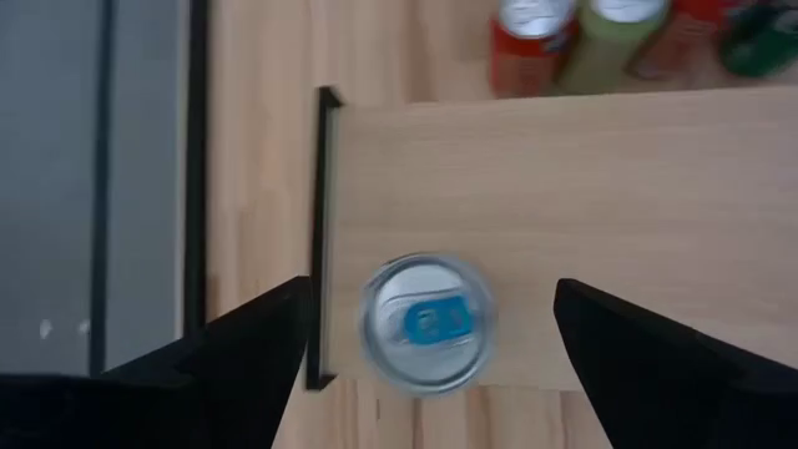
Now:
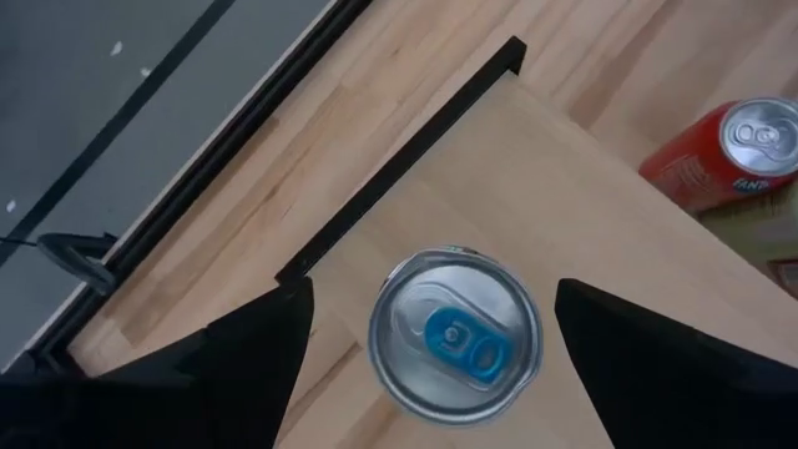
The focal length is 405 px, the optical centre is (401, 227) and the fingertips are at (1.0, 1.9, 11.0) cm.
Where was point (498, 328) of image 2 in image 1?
[452, 292]
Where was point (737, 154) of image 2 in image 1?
[531, 29]
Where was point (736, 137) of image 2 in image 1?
[519, 21]
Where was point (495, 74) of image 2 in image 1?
[323, 119]
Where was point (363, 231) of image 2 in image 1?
[336, 302]
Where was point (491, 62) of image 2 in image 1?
[321, 112]
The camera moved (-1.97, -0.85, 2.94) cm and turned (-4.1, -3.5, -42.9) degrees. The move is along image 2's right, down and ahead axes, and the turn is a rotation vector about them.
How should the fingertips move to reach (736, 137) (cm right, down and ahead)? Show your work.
Same point in image 1: (519, 21)
Lens distortion: small
Without the rotation = (519, 21) rotated by (4.1, 3.5, 42.9) degrees = (675, 134)
Shift in x = 675 - 736 = -61 px
Pixels from centre = 675 - 401 = 274 px
Depth = (focal length * move right - pixels from centre * move ahead) / shift = (405 * (-1.97) - 274 * 2.94) / (-61) = (-797.85 - 805.56) / (-61) = -1603.41 / (-61) = 26.3 cm
Right of the camera ≈ 22.0 cm
Down from the camera ≈ -5.9 cm
From the fingertips = (right, down, depth) - fingertips = (22.0, -5.9, 26.3) - (1.0, 1.9, 11.0) = (21.0, -7.8, 15.3) cm
Between the fingers? no
